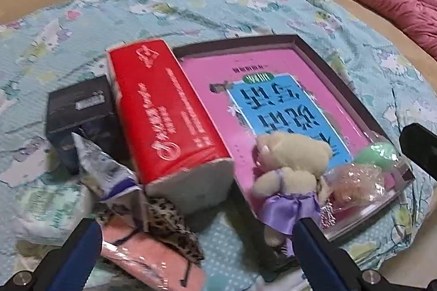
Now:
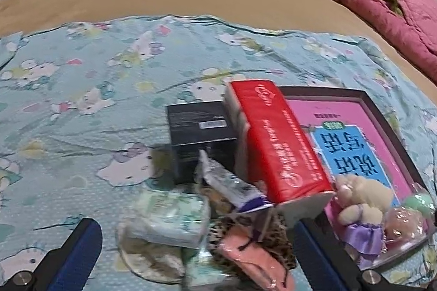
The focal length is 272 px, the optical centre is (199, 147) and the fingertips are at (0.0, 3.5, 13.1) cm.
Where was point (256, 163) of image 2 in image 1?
[128, 137]
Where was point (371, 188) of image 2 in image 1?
[292, 146]
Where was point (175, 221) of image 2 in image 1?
[47, 218]
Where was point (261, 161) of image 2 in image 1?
[132, 134]
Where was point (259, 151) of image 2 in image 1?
[130, 122]
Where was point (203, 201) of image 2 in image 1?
[79, 191]
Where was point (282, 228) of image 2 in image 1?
[164, 213]
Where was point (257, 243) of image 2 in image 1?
[145, 234]
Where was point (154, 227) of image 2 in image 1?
[30, 227]
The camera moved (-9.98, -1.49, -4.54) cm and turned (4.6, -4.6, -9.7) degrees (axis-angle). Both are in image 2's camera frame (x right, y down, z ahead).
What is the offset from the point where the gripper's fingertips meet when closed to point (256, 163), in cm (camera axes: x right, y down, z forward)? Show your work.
In image 1: (128, 137)
Lens distortion: small
With the camera's turn undone = (128, 137) rotated by (-4.6, 4.6, 9.7) degrees = (152, 149)
Shift in x = 152 - 256 = -104 px
Pixels from centre = 152 - 199 = -47 px
Depth = (focal length * move right - pixels from centre * move ahead) / shift = (272 * (-9.98) - (-47) * (-4.54)) / (-104) = (-2714.56 - 213.38) / (-104) = -2927.94 / (-104) = 28.2 cm
Right of the camera = (x - centre x) * depth / focal length = (256 - 199) * 28.2 / 272 = 5.9 cm
Down from the camera = (y - centre y) * depth / focal length = (163 - 147) * 28.2 / 272 = 1.7 cm
Offset = (right, down, depth) - fingertips = (5.9, 1.7, 28.2) - (0.0, 3.5, 13.1) = (5.9, -1.8, 15.1) cm
Would closing now pinch that exact spot? no
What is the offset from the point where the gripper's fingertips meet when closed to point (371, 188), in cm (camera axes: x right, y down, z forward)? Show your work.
In image 1: (292, 146)
Lens distortion: too large to triangulate
Estimated depth: about 26.3 cm
Right of the camera: about 19.7 cm
Down from the camera: about 4.7 cm
Offset = (right, down, depth) - fingertips = (19.7, 4.7, 26.3) - (0.0, 3.5, 13.1) = (19.7, 1.2, 13.2) cm
Would closing now pinch that exact spot? no
